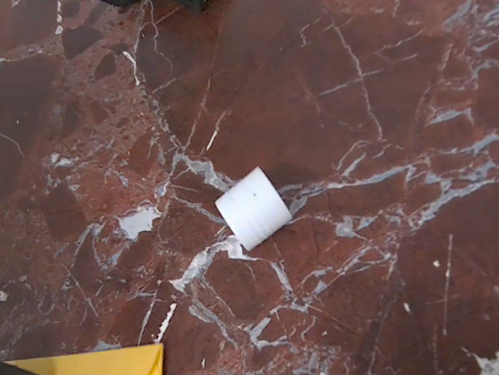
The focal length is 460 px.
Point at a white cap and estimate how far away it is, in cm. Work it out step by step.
Pixel: (254, 212)
Opposite edges: (236, 184), (270, 234)
Apparent span = √((270 − 236)² + (234 − 184)²) = 60 px
Actual span ≈ 2.3 cm
Depth = focal length × actual span ÷ apparent span = 460 × 2.3 ÷ 60 = 17.6 cm
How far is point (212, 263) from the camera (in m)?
0.199
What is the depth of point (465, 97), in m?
0.188
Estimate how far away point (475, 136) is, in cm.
18.1
